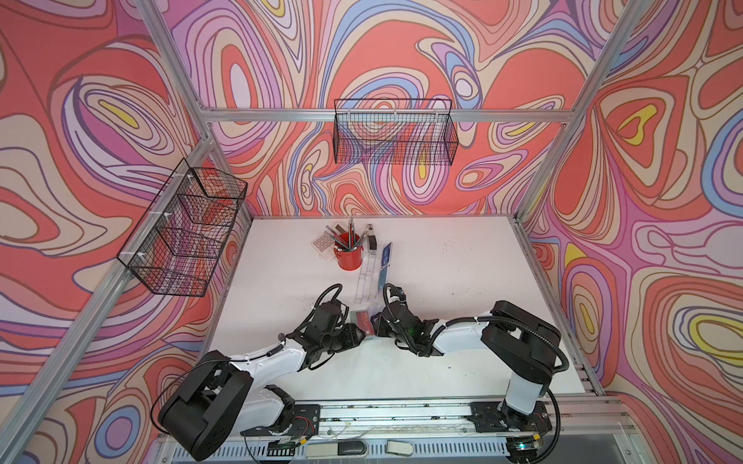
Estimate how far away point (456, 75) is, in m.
0.87
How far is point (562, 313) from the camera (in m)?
1.00
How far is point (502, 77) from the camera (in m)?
0.87
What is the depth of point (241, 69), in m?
0.84
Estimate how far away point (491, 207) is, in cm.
127.4
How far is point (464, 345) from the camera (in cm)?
59.2
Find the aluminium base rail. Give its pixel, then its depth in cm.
(525, 429), 66.2 cm
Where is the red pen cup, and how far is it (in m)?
(349, 253), 1.028 m
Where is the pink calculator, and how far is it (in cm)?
(324, 244), 112.2 cm
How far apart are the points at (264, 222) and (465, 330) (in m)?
0.99
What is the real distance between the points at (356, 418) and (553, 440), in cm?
49.5
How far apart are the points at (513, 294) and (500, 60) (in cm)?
74.8
